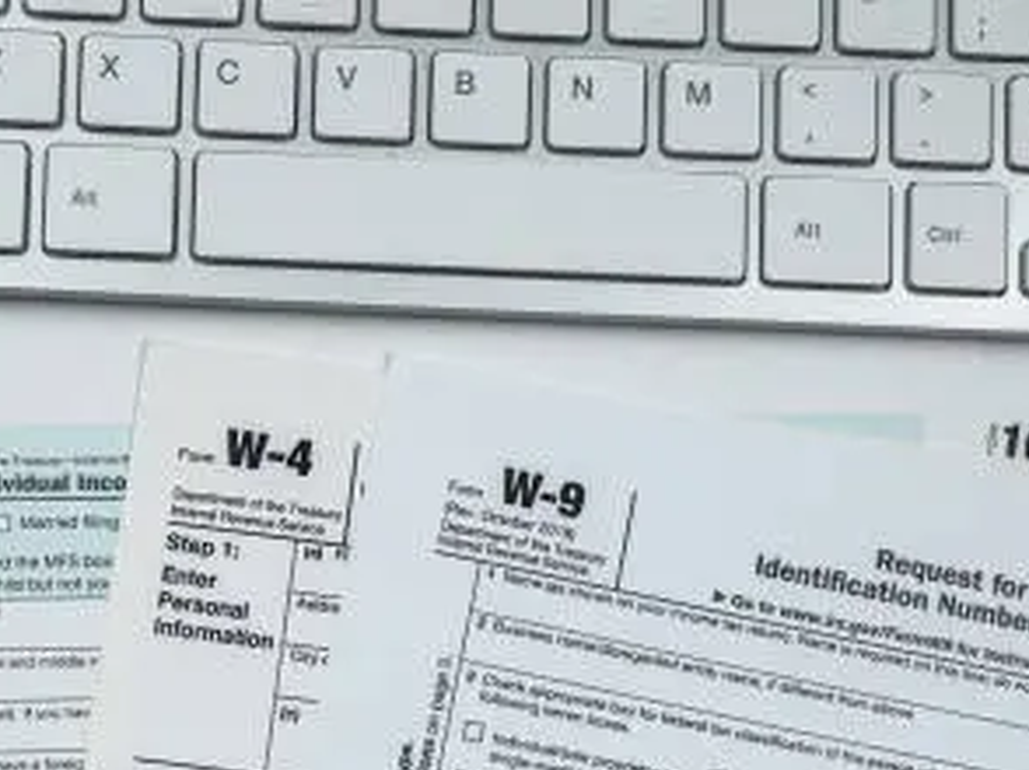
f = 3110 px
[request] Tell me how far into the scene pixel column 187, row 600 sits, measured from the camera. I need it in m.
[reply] 0.481
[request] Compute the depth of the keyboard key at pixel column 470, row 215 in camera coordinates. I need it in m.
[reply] 0.475
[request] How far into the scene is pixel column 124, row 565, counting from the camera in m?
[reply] 0.482
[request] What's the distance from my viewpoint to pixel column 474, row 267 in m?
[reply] 0.475
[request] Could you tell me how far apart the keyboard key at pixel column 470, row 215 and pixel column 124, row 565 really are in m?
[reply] 0.076
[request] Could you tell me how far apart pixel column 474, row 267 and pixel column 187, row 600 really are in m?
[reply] 0.067
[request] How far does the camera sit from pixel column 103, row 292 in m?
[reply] 0.474
